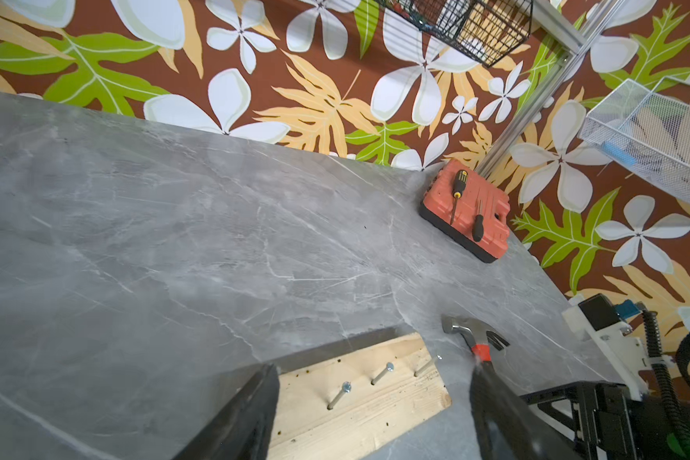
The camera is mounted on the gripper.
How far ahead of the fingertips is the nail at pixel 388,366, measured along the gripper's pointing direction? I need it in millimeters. around 120 mm
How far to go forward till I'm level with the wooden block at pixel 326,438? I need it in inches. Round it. around 2 in
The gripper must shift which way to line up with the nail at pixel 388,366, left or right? right
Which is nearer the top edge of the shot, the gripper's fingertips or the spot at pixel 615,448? the gripper's fingertips
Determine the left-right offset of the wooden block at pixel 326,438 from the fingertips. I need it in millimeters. left by 38 mm
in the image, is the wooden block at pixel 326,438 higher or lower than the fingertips lower
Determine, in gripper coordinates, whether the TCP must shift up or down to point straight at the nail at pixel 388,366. down
